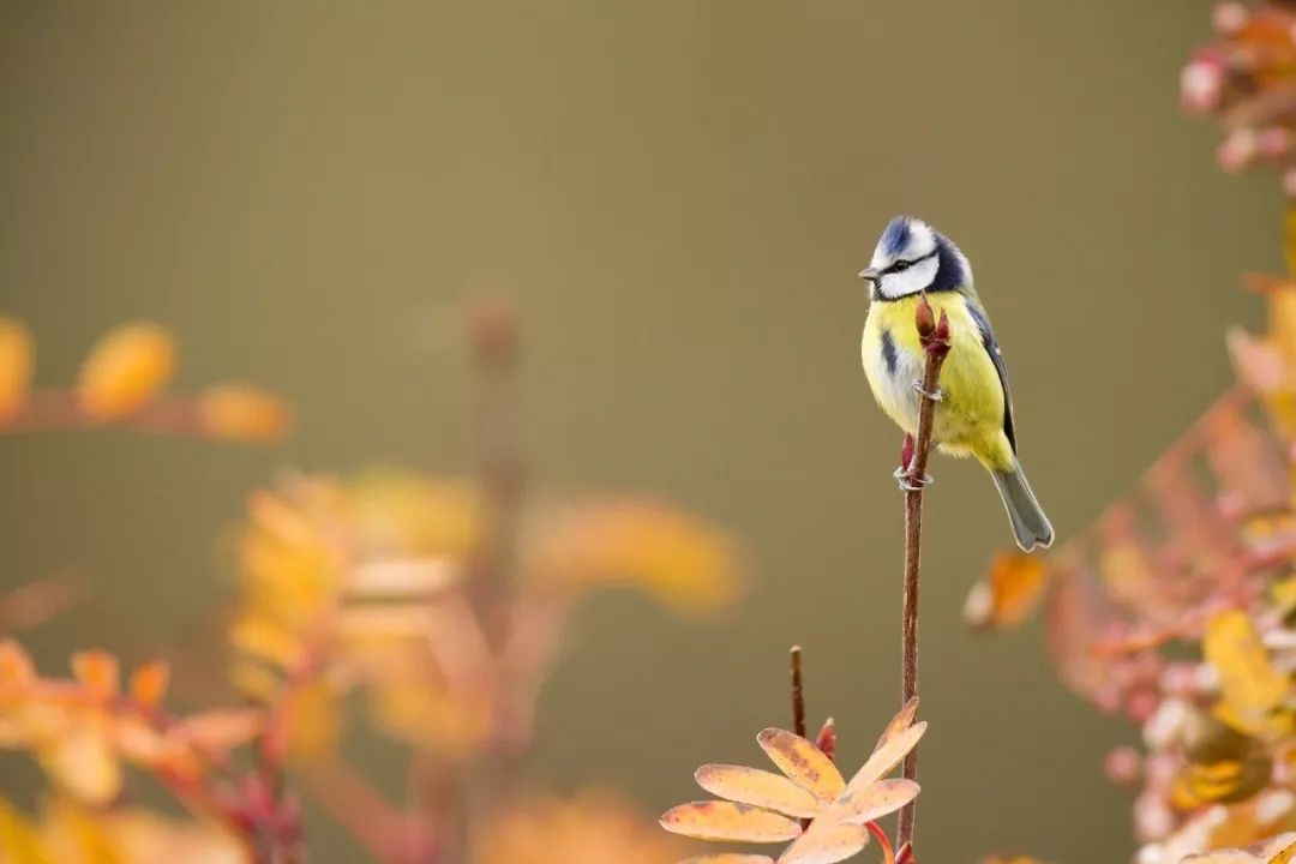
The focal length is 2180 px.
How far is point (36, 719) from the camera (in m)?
0.609
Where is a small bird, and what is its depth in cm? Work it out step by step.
Pixel: (960, 372)
Edges: (886, 229), (1031, 549)
Size in the image = sqrt((1031 - 886)^2 + (549 - 229)^2) = 351 px
Real size: about 11.0 cm
Distance from the camera = focal length * real size / size in the image = 2180 * 11.0 / 351 = 68.3 cm
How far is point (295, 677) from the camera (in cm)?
61.6
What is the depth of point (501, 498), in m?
0.811
